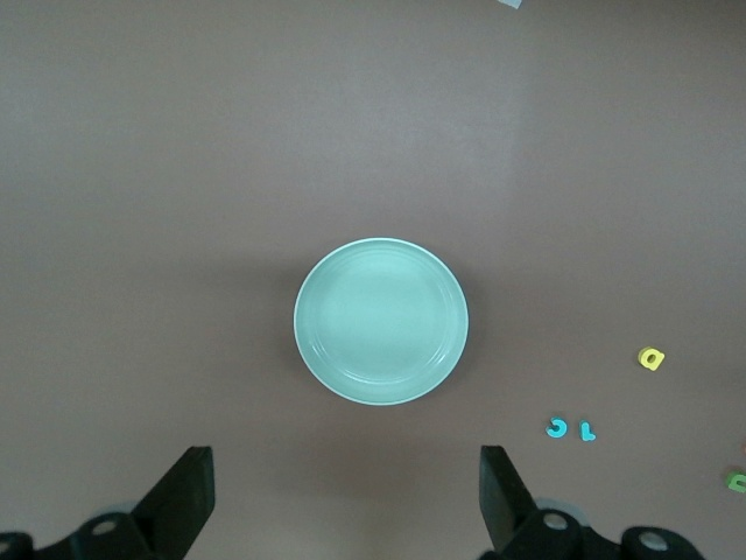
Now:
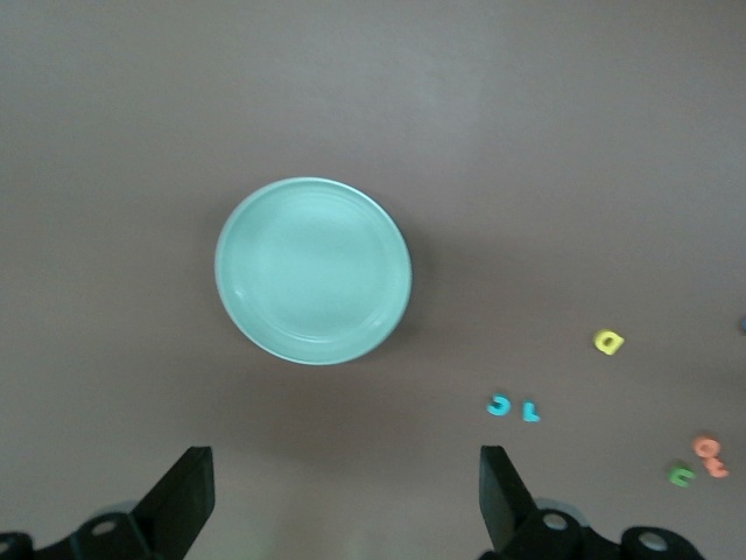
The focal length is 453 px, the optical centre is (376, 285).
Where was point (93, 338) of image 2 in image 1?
[180, 400]
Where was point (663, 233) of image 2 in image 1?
[688, 256]
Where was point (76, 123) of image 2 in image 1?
[165, 210]
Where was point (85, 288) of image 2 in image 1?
[172, 355]
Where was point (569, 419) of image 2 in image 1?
[624, 434]
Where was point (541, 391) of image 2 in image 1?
[595, 410]
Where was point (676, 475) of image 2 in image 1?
[734, 481]
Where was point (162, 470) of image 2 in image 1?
[245, 521]
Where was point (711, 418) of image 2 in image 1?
out of view
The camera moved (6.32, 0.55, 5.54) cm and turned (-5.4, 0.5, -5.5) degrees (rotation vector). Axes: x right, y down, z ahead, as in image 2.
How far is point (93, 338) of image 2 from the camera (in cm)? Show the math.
Match in image 1: (180, 400)
Lens distortion: small
Without the rotation = (180, 400) rotated by (5.4, -0.5, 5.5) degrees = (171, 337)
Shift in x = 171 − 93 = 78 px
Pixels from centre = 171 − 376 = -205 px
Depth = (focal length × move right − pixels from centre × move ahead) ÷ shift = (453 × 6.32 − (-205) × 5.54) ÷ 78 = (2862.96 − (-1135.7)) ÷ 78 = 3998.66 ÷ 78 = 51.3 cm
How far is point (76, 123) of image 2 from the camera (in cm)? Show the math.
Match in image 1: (165, 210)
Lens distortion: small
Without the rotation = (165, 210) rotated by (5.4, -0.5, 5.5) degrees = (166, 144)
Shift in x = 166 − 76 = 90 px
Pixels from centre = 166 − 376 = -210 px
Depth = (focal length × move right − pixels from centre × move ahead) ÷ shift = (453 × 6.32 − (-210) × 5.54) ÷ 90 = (2862.96 − (-1163.4)) ÷ 90 = 4026.36 ÷ 90 = 44.7 cm
